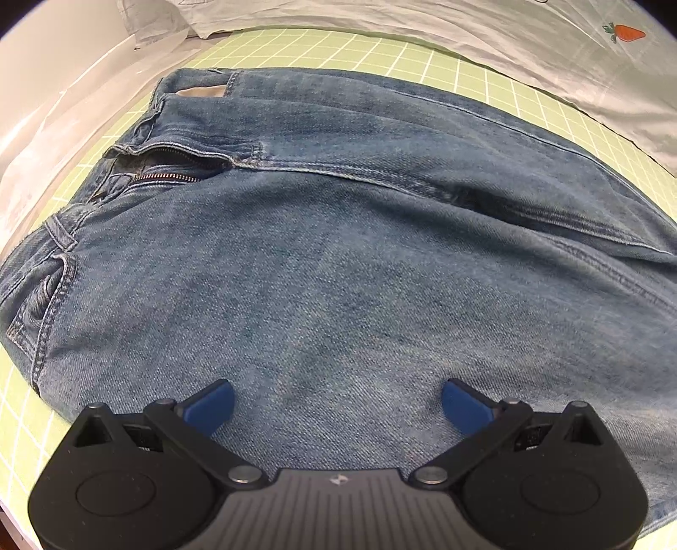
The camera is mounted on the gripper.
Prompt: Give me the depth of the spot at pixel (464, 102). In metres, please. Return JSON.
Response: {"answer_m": 0.241}

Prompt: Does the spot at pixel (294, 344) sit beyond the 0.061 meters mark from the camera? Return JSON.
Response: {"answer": true}

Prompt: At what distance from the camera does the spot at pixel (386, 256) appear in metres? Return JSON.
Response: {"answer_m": 0.160}

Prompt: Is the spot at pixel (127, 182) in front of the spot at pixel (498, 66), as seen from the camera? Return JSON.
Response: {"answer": true}

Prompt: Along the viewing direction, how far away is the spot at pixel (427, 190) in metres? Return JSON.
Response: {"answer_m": 0.167}

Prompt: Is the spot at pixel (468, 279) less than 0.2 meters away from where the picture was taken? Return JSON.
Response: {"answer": true}

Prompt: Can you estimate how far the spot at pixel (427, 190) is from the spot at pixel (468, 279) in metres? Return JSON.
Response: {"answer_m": 0.056}

